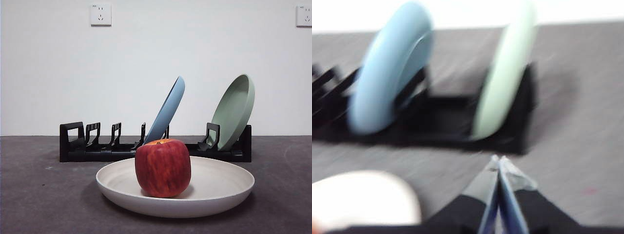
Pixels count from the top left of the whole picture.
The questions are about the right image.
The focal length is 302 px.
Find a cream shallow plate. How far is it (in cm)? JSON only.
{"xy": [353, 198], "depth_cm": 36.0}
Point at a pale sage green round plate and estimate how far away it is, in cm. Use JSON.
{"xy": [504, 71], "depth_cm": 31.2}
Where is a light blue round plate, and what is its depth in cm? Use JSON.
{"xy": [387, 69], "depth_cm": 35.4}
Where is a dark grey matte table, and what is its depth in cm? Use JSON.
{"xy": [615, 96], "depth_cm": 48.2}
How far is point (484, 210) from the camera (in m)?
0.09
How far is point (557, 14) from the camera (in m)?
0.77
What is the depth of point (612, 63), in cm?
57.1
